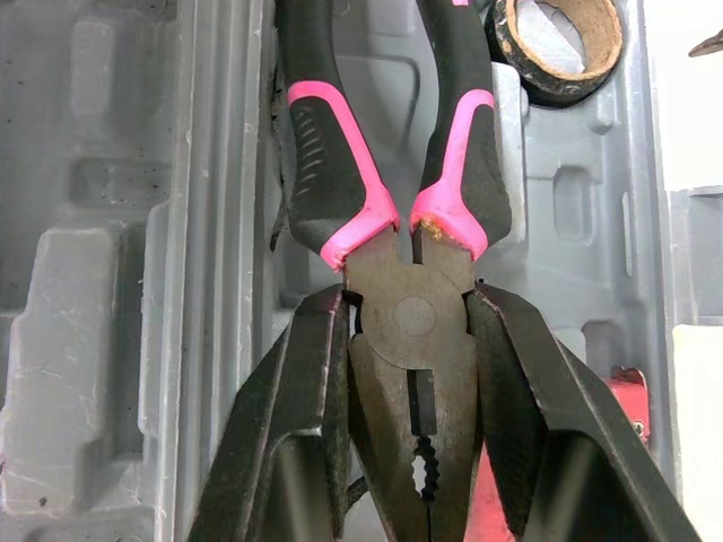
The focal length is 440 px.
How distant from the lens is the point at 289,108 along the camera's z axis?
0.338 feet

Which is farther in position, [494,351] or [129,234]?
[129,234]

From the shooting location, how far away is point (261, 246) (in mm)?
109

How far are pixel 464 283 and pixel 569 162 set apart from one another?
7.7cm

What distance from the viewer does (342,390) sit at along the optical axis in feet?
0.24

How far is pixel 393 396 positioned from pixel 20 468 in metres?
0.09

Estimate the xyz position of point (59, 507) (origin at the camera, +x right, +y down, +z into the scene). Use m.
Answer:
(-0.070, 0.055, 0.101)

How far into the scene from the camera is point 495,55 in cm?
12.9

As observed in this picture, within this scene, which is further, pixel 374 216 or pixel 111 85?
pixel 111 85

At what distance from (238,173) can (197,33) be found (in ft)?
0.12

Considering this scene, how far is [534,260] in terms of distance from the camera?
0.14 metres

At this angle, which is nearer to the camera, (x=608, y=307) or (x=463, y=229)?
(x=463, y=229)

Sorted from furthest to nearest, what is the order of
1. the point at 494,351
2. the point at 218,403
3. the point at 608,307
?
1. the point at 608,307
2. the point at 218,403
3. the point at 494,351

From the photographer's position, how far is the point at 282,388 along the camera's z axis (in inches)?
2.52

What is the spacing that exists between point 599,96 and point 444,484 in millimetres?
126

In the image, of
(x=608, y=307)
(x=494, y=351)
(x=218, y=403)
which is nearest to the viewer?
(x=494, y=351)

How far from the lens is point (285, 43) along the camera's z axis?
10.6cm

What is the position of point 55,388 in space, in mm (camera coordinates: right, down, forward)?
(-70, 27, 100)

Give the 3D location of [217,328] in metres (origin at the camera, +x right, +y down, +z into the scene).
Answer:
(-0.035, 0.013, 0.105)

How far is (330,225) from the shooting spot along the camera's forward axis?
89 millimetres

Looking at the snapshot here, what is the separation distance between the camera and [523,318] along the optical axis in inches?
2.98

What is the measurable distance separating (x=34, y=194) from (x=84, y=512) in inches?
3.05

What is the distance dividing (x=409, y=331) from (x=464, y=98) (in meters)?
0.06
